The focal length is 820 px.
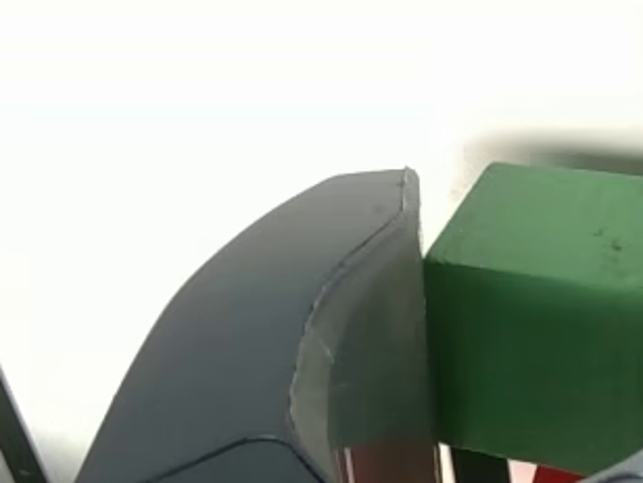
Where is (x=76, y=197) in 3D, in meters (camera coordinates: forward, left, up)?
(0.257, 0.073, 0.013)

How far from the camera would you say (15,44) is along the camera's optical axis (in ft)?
0.79

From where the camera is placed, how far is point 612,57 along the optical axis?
0.17 metres

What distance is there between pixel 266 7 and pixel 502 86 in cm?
6.1

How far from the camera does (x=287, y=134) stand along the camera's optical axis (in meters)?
0.22

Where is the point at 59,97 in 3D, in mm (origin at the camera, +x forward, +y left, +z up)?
(243, 74, 41)

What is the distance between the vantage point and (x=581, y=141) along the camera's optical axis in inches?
7.16

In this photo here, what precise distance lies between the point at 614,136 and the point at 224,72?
100mm

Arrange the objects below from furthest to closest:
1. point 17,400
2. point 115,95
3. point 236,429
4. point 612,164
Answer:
point 17,400
point 115,95
point 612,164
point 236,429

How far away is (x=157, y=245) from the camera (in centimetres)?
25.2

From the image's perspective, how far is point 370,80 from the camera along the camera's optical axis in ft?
0.65

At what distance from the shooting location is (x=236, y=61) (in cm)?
21.2

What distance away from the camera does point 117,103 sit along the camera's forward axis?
23.5 cm

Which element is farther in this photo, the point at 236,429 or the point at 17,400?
the point at 17,400

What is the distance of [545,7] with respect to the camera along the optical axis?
173 mm

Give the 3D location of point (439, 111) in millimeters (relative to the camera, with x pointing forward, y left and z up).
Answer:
(194, -28, 31)

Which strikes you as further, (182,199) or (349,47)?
(182,199)

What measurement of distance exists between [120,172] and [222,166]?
3.6cm

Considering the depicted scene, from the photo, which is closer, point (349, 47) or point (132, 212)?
point (349, 47)

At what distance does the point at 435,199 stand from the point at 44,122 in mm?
120

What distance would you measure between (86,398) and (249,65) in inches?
5.77

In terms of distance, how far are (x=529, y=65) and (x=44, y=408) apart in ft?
0.72

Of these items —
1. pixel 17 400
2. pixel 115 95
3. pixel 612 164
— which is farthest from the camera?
pixel 17 400
